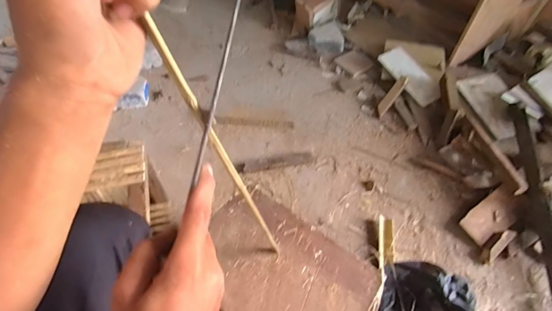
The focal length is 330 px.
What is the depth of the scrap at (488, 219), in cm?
87.8
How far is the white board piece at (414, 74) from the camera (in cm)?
120.6
